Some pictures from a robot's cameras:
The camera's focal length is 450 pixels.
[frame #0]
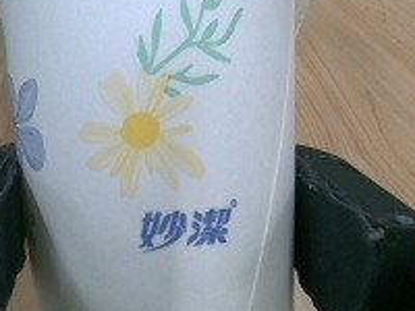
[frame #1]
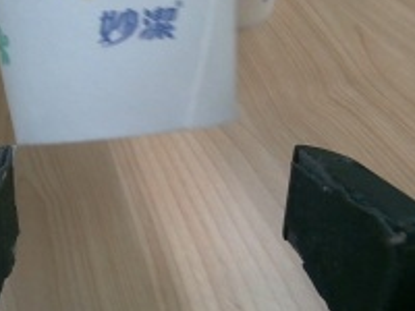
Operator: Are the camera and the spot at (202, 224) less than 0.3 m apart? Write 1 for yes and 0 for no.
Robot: 1
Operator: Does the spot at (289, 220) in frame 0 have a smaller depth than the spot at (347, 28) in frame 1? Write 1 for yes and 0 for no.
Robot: 1
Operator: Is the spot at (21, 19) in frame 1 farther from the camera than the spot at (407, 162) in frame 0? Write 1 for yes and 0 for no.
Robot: 0
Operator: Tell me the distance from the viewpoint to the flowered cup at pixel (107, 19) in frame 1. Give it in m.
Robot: 0.085 m.
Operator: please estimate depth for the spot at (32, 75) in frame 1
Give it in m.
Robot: 0.089 m.
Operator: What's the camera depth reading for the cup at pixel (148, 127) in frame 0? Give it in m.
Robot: 0.066 m.
